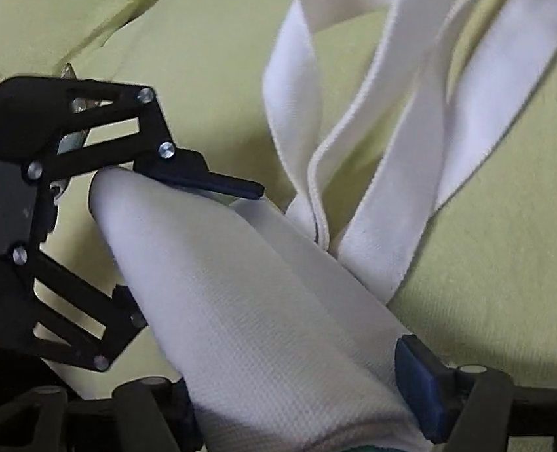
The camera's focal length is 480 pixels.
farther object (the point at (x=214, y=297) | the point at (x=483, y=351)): the point at (x=483, y=351)
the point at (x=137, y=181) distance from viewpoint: 7.7 in
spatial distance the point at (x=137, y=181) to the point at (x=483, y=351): 5.9 in
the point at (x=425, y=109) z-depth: 7.2 in
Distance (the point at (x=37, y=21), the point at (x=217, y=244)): 35.0 in
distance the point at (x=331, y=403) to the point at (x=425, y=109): 4.9 in
